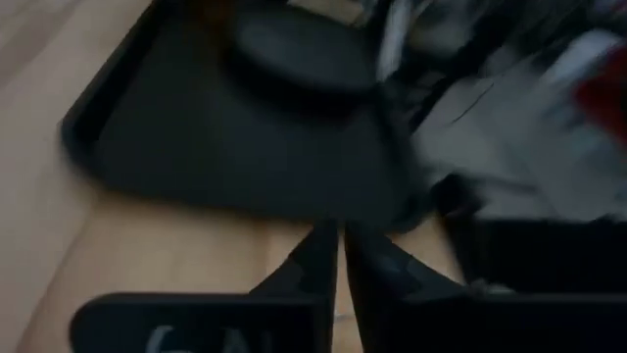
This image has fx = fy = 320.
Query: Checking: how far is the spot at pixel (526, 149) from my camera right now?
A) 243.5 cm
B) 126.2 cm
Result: A) 243.5 cm
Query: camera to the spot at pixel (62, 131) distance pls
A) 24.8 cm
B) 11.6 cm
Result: A) 24.8 cm
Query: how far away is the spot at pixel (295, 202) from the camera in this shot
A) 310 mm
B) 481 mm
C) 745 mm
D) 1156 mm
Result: A) 310 mm
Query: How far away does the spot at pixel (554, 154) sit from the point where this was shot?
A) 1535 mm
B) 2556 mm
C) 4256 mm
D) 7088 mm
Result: B) 2556 mm
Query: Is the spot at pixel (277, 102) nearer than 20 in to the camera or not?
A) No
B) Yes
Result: B) Yes
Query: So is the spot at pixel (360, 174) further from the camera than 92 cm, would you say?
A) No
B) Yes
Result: A) No
